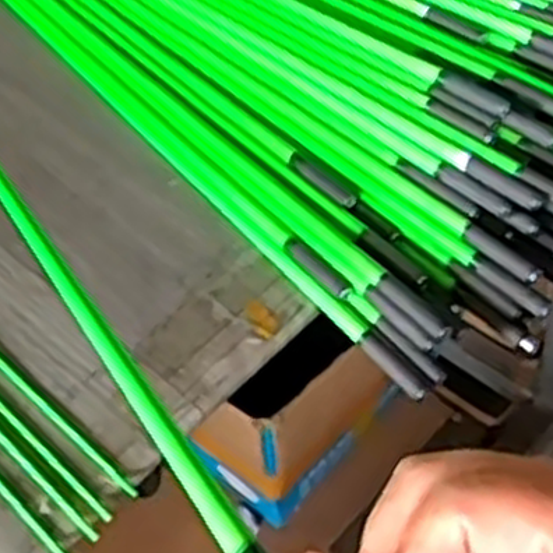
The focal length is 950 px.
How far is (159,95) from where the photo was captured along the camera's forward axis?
1.752ft

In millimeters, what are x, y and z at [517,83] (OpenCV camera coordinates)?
(120, -97, 470)

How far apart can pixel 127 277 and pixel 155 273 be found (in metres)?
0.014

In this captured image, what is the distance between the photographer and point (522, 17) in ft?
1.662

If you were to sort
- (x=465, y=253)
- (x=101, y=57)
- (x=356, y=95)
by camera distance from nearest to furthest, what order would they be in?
(x=465, y=253), (x=356, y=95), (x=101, y=57)

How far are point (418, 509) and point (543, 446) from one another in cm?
88.7

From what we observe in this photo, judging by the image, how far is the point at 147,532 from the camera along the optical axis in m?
1.045

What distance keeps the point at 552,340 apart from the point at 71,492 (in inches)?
30.22

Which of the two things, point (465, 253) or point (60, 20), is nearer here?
point (465, 253)

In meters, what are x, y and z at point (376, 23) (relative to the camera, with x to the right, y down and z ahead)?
(0.056, -0.142, 0.521)

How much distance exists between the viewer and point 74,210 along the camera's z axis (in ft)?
1.625

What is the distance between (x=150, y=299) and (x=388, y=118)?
5.82 inches

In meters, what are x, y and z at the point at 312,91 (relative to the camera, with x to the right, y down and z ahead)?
(0.019, -0.098, 0.499)

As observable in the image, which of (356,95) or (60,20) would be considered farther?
(60,20)

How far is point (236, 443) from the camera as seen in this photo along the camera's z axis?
99.2cm

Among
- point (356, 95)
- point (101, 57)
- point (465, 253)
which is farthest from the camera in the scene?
point (101, 57)

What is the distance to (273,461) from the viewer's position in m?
0.985

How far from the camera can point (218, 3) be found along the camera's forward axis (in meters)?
0.557

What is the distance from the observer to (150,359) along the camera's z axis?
1.423 feet

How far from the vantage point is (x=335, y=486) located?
1.170m

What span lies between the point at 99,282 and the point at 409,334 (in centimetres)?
15.2

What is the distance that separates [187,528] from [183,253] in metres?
0.637
